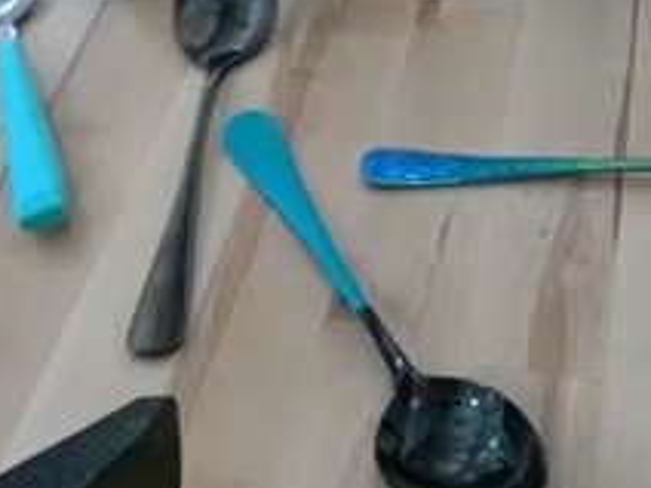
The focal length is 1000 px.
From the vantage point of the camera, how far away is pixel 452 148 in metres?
0.354

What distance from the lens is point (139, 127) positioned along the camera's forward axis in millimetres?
393

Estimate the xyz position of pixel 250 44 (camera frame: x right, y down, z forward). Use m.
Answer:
(-0.029, -0.080, 0.403)

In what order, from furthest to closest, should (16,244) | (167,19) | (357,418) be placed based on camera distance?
1. (167,19)
2. (16,244)
3. (357,418)

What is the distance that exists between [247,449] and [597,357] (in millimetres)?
106

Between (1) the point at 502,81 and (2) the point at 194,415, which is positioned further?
(1) the point at 502,81

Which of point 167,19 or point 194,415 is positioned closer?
point 194,415

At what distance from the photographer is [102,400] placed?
313mm

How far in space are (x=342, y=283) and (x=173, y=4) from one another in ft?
0.545

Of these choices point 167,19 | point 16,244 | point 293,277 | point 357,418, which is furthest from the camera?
point 167,19

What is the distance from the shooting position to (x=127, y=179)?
37.5 centimetres

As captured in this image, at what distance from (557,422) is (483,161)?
103 millimetres

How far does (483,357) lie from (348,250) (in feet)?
0.207

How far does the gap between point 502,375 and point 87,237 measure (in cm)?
15.8

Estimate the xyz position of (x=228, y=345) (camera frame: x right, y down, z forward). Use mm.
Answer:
(-30, 32, 318)

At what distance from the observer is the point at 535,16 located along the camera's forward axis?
0.390 metres

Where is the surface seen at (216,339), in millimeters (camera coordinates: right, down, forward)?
(-34, 30, 320)

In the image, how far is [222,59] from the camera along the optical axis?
40.5 cm

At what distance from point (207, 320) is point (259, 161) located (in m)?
0.068

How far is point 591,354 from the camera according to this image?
0.288 meters

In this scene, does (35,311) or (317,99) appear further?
(317,99)

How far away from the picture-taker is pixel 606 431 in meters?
0.272

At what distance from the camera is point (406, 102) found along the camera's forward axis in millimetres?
373
